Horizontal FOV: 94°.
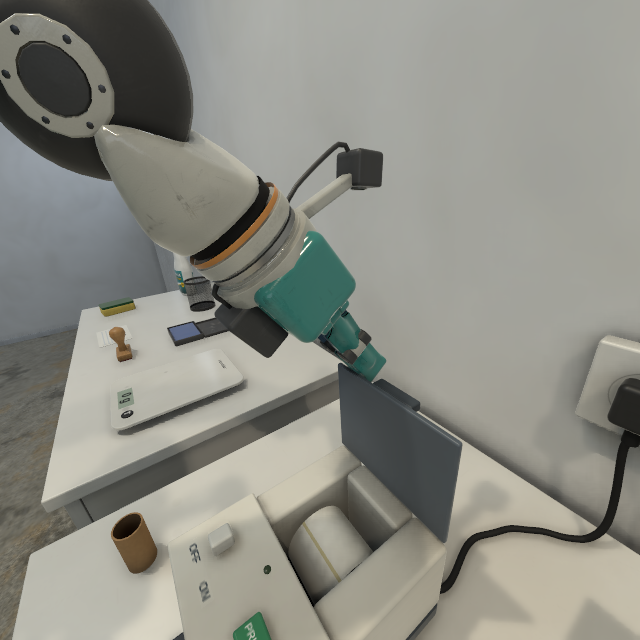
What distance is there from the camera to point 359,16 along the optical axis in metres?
0.39

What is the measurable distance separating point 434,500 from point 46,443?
2.17 metres

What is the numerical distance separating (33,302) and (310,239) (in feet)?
12.69

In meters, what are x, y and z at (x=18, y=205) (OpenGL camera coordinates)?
(-2.653, 1.008, -2.629)

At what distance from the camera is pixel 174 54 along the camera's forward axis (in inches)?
4.45

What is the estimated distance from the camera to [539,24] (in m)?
0.25

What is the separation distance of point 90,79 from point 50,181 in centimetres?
370.4

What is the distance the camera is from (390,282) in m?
0.48

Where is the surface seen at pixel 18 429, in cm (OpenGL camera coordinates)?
(-174.7, -63.5, -173.2)

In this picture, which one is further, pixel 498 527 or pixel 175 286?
pixel 175 286

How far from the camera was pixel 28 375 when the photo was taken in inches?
90.29

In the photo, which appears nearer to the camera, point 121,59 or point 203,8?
point 121,59

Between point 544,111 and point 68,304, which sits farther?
point 68,304

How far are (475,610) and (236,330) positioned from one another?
0.31 m

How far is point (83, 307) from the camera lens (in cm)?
310.5

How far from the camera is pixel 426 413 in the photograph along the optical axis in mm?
490

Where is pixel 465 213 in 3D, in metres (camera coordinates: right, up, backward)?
(0.169, 0.124, -0.348)

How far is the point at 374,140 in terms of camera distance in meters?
0.43

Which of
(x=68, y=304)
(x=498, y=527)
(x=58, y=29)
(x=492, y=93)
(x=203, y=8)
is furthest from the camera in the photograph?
(x=68, y=304)

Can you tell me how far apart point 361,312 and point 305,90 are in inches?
15.85

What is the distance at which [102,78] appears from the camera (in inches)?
3.73

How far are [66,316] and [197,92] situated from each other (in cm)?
310.9

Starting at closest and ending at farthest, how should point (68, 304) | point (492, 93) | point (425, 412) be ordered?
point (492, 93) → point (425, 412) → point (68, 304)
